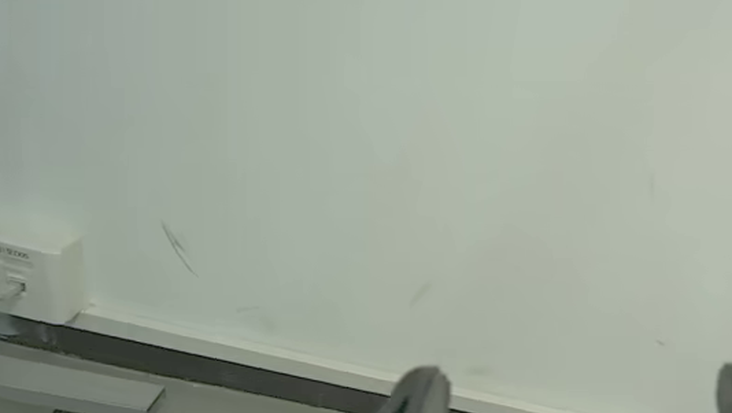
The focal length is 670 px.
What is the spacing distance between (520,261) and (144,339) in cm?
43.4

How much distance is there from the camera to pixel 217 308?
0.815 m

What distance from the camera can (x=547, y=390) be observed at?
2.461 ft

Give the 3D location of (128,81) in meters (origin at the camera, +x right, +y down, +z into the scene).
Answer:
(-0.214, -0.111, 0.740)

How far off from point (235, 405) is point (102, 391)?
0.513 ft

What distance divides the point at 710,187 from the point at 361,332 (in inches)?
16.38

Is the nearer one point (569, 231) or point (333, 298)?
point (569, 231)

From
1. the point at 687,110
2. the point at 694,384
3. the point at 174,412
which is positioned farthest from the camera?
the point at 174,412

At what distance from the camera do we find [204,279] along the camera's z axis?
802 mm

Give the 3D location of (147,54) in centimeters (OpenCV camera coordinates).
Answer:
(-19.2, -13.4, 72.5)

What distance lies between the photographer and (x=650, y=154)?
625mm

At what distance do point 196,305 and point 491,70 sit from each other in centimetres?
42.3

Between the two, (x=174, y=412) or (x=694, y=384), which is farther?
(x=174, y=412)

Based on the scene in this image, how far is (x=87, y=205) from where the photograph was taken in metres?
0.802

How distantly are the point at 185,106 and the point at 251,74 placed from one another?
0.248ft

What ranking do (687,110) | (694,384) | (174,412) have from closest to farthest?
(687,110)
(694,384)
(174,412)

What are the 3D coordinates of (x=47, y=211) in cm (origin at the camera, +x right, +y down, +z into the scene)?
(-32.2, 1.2, 81.8)

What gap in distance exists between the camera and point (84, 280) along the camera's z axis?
838 mm

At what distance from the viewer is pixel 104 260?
2.702 feet

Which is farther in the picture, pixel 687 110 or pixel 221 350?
pixel 221 350

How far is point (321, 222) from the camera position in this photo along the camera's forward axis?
74.3 cm

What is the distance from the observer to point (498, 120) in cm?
65.5

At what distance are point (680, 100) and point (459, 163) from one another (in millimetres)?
221
